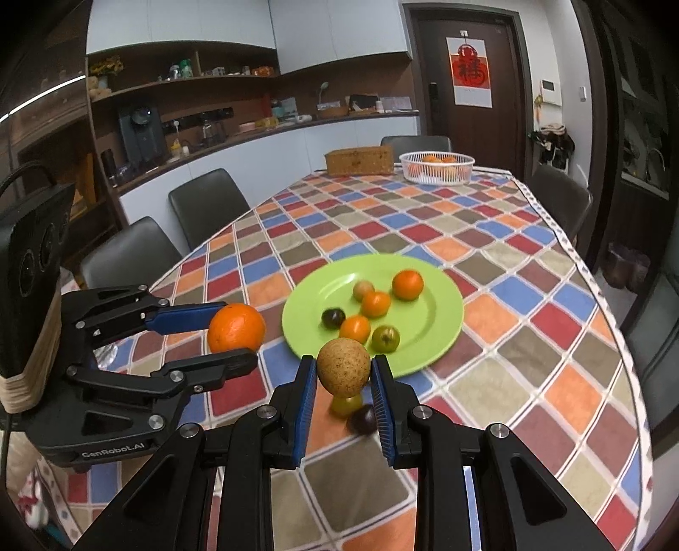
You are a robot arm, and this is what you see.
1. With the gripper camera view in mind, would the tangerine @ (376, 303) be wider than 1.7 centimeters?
yes
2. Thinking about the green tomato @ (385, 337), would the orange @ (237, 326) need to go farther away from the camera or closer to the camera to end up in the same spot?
farther
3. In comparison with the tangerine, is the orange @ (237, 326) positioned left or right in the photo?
left
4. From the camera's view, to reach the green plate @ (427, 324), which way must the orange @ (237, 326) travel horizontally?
right
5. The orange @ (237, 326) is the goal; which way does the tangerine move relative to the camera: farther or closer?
closer
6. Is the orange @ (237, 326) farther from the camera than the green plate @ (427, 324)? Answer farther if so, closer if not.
closer
